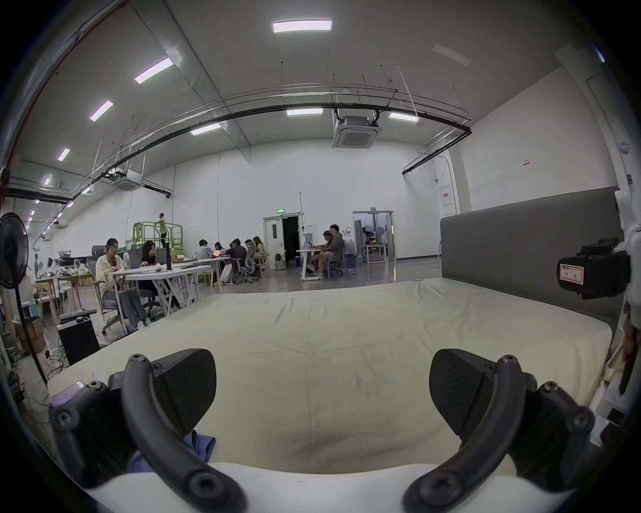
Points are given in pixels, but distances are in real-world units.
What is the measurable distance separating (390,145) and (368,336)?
879.4cm

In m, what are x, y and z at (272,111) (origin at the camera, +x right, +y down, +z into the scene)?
(-1.000, -3.006, 3.096)

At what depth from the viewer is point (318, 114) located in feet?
17.459

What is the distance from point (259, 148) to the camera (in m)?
6.832

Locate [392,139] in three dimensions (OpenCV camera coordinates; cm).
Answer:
(310.9, -511.8, 688.4)

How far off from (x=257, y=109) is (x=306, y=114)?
9.979 ft

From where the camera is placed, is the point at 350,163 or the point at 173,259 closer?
the point at 173,259

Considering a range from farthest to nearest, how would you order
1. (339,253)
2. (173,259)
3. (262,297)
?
(339,253) → (173,259) → (262,297)

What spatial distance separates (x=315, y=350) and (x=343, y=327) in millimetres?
198

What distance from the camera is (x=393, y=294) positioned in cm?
112.1

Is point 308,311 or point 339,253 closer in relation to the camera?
point 308,311

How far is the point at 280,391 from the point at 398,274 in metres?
4.925

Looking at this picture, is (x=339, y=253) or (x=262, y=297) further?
(x=339, y=253)

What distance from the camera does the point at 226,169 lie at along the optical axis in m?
6.795

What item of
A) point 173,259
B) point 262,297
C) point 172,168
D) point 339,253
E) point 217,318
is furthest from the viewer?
point 172,168

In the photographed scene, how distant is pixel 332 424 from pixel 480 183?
28.434 ft

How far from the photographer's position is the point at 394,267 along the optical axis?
19.312 feet

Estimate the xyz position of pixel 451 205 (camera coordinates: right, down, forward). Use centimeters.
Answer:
(541.6, -214.3, 651.7)

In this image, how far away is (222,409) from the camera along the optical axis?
294 mm

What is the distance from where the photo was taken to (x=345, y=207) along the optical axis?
7200mm

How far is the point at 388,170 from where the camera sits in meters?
7.194

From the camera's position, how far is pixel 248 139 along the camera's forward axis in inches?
248.10

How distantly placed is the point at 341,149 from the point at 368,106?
420.5 cm
